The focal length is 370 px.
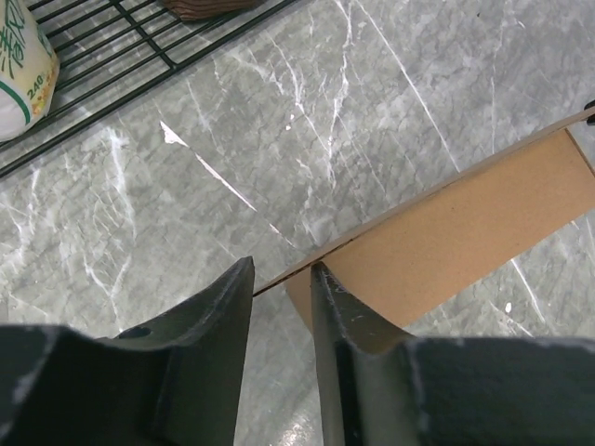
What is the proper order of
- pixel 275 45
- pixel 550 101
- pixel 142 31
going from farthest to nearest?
pixel 550 101, pixel 275 45, pixel 142 31

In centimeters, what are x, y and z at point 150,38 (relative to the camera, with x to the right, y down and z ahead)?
(-11.5, -14.7, 28.4)

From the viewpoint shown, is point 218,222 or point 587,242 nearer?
point 218,222

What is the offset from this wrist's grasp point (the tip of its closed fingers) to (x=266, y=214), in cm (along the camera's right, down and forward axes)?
(-1.6, -2.6, 12.2)

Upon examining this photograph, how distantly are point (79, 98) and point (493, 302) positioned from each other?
0.349m

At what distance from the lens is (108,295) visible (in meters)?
0.239

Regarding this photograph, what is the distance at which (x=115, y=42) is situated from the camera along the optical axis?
0.930 feet

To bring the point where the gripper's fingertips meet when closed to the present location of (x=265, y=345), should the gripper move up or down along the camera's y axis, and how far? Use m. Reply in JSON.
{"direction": "down", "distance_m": 0.064}

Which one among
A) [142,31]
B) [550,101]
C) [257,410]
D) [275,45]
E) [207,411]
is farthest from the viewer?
[550,101]

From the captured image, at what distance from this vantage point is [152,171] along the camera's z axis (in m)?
0.265

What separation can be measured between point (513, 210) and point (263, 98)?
0.655ft

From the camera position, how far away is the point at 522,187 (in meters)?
0.199

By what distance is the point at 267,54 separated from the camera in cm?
30.7

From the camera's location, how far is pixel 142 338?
0.229 feet

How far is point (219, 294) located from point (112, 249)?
0.177m

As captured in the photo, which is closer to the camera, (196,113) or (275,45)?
(196,113)

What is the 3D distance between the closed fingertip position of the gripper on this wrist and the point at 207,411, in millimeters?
80

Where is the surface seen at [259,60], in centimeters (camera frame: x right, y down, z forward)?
(-3.1, -13.8, 30.4)

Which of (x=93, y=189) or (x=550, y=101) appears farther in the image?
(x=550, y=101)

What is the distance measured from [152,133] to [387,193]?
0.616 feet

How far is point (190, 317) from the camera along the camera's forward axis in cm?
8.6

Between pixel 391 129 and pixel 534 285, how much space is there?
17.4 centimetres

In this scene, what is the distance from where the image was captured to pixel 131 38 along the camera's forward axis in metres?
0.286

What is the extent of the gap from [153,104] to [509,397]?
0.980 ft

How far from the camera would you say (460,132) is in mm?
321

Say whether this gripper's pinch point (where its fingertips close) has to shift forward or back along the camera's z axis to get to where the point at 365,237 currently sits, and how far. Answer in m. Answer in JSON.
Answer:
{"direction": "forward", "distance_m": 0.037}

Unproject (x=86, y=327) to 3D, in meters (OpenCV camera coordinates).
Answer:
(-0.135, 0.066, 0.232)
